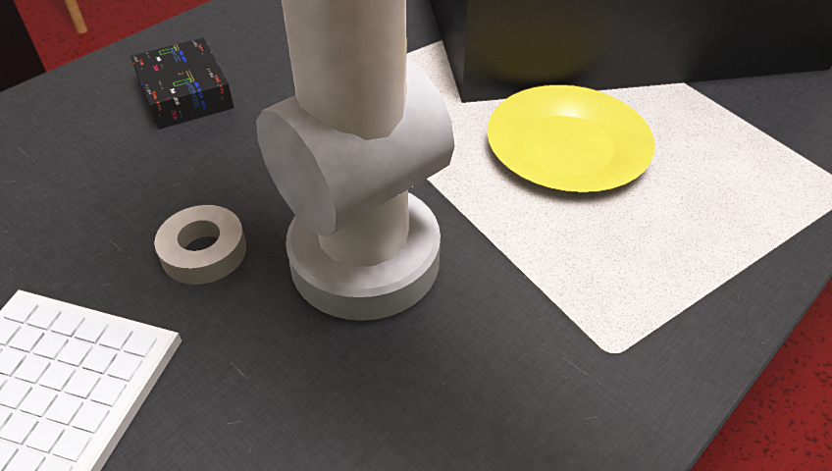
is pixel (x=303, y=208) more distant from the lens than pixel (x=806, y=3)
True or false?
false
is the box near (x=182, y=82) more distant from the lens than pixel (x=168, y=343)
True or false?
true
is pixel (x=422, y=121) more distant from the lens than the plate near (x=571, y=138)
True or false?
false
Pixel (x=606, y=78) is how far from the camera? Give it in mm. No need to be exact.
677 mm
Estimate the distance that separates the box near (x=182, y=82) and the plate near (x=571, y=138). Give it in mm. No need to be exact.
361 mm
